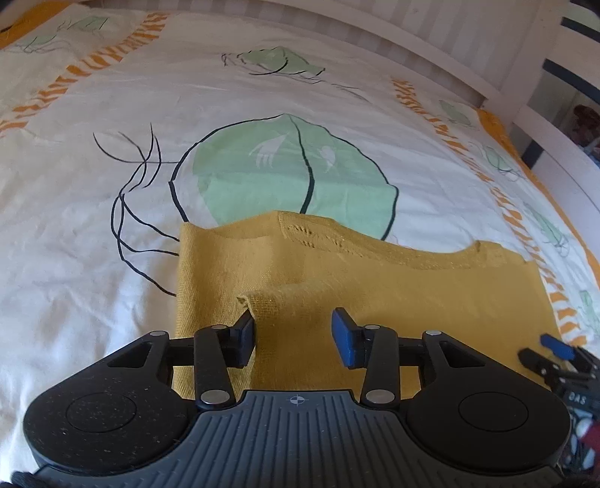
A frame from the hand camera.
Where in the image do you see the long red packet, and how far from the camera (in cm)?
I can't spot any long red packet.
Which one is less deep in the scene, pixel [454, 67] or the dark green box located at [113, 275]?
I don't see the dark green box anywhere in the frame.
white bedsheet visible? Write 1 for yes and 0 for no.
1
